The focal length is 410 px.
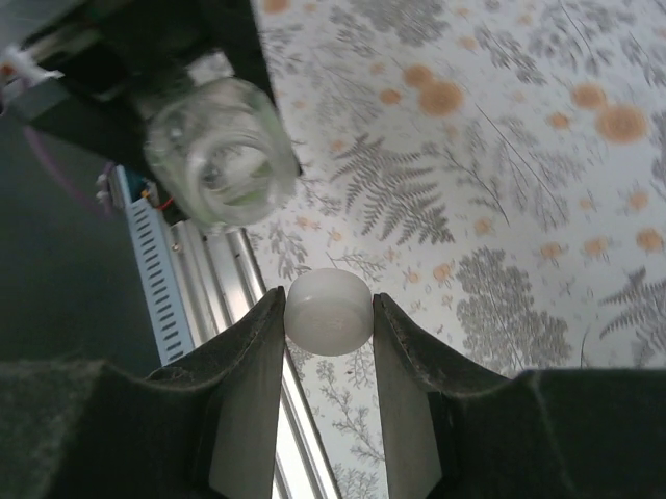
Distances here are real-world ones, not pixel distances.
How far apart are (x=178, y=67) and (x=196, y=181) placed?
3.25 inches

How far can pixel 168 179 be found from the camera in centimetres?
17.2

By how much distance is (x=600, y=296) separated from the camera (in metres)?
0.342

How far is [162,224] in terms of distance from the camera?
0.485m

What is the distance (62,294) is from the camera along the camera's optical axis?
1.610 feet

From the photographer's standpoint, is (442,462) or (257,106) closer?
(442,462)

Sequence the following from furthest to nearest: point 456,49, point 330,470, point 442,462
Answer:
point 456,49
point 330,470
point 442,462

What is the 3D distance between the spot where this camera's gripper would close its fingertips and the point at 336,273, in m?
0.014

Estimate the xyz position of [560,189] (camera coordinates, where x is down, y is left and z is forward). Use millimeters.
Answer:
(-54, -210, 379)

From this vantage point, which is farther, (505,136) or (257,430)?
(505,136)

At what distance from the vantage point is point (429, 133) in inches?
17.01

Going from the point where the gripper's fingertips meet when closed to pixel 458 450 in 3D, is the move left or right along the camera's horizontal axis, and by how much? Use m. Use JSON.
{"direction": "right", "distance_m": 0.019}

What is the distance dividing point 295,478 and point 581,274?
307 millimetres

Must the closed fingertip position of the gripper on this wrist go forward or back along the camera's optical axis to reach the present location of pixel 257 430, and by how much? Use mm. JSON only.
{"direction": "back", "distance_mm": 59}

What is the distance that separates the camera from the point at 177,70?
20.2cm

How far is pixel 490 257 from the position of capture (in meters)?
0.376

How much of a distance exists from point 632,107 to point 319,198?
315 mm

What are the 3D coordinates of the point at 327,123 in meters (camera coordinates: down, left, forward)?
(-0.144, 0.009, 0.470)

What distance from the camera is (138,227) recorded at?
493mm

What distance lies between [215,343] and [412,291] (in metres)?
0.307

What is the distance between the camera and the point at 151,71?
0.635 feet

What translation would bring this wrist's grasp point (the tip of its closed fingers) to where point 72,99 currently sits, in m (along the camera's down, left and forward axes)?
(-0.077, 0.101, 0.009)

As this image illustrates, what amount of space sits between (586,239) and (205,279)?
1.235 feet

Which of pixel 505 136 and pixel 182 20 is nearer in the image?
pixel 182 20

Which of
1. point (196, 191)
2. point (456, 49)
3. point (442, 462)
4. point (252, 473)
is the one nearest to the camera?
point (442, 462)

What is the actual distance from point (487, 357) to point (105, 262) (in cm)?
43.7

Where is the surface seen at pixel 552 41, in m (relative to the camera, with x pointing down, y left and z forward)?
(-0.220, -0.230, 0.430)
